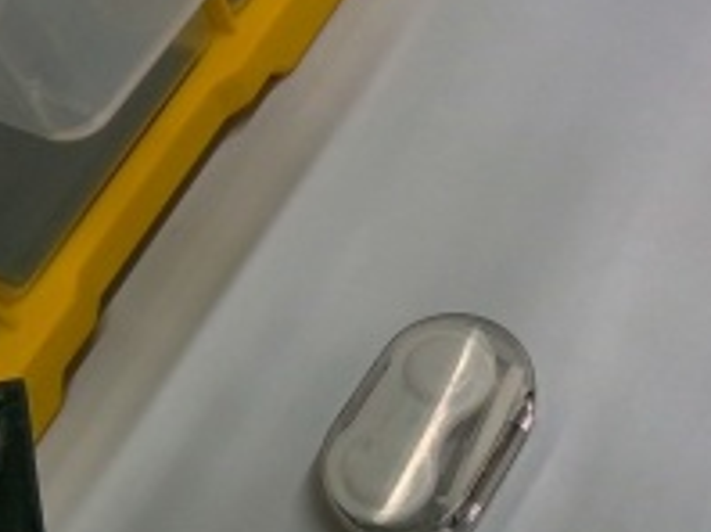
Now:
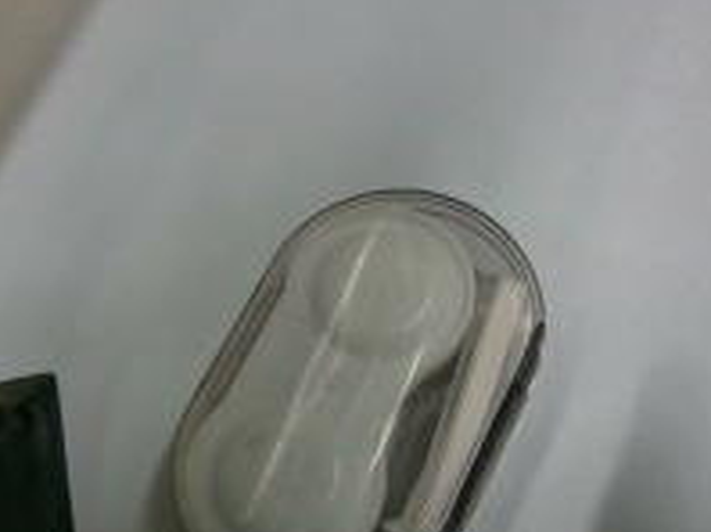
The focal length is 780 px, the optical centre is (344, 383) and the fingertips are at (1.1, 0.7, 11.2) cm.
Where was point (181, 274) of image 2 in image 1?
[328, 360]
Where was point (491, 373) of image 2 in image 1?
[501, 415]
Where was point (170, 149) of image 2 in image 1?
[326, 286]
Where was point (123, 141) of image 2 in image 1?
[298, 281]
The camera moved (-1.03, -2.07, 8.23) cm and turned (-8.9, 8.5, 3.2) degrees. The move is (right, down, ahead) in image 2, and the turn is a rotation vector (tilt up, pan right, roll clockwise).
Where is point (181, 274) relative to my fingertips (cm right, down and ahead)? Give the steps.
In image 1: (328, 360)
Lens distortion: small
Without the rotation = (328, 360) rotated by (8.9, -8.5, -3.2) degrees = (205, 240)
Disparity in y = 240 - 274 = -34 px
Pixels from centre = 240 - 383 = -143 px
Depth = (focal length × move down - pixels from centre × move ahead) / disparity = (780 × (-2.07) - (-143) × 8.23) / (-34) = (-1614.6 - (-1176.89)) / (-34) = -437.71 / (-34) = 12.9 cm
Right of the camera = (x - centre x) × depth / focal length = (181 - 344) × 12.9 / 780 = -2.7 cm
Down from the camera = (y - centre y) × depth / focal length = (274 - 383) × 12.9 / 780 = -1.8 cm
Offset = (right, down, depth) - fingertips = (-2.7, -1.8, 12.9) - (1.1, 0.7, 11.2) = (-3.8, -2.5, 1.7) cm
Between the fingers? no
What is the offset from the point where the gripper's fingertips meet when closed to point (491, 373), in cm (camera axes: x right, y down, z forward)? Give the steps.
In image 1: (501, 415)
Lens distortion: small
Without the rotation = (501, 415) rotated by (8.9, -8.5, -3.2) degrees = (382, 288)
Disparity in x = 382 - 491 = -109 px
Pixels from centre = 382 - 344 = 38 px
Depth = (focal length × move right - pixels from centre × move ahead) / disparity = (780 × (-1.03) - 38 × 8.23) / (-109) = (-803.4 - 312.74) / (-109) = -1116.14 / (-109) = 10.2 cm
Right of the camera = (x - centre x) × depth / focal length = (491 - 344) × 10.2 / 780 = 1.9 cm
Down from the camera = (y - centre y) × depth / focal length = (373 - 383) × 10.2 / 780 = -0.1 cm
Offset = (right, down, depth) - fingertips = (1.9, -0.1, 10.2) - (1.1, 0.7, 11.2) = (0.8, -0.8, -1.0) cm
Between the fingers? maybe
